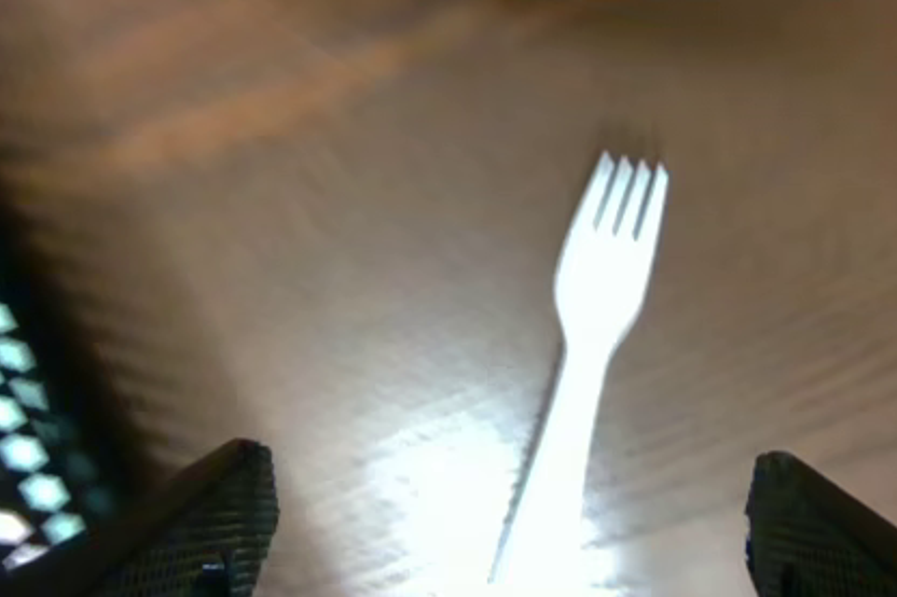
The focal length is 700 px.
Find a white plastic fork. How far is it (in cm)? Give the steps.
Position in the image: (615, 225)
Edge pixels: (527, 582), (630, 163)
Size in the image = sqrt((630 - 527)**2 + (582 - 163)**2) = 431 px
Real size ~ 14.2 cm
Distance from the camera = focal length * real size / size in the image = 700 * 14.2 / 431 = 23.1 cm
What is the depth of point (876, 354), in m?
0.217
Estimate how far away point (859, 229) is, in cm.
21.1
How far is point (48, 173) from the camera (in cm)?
21.0
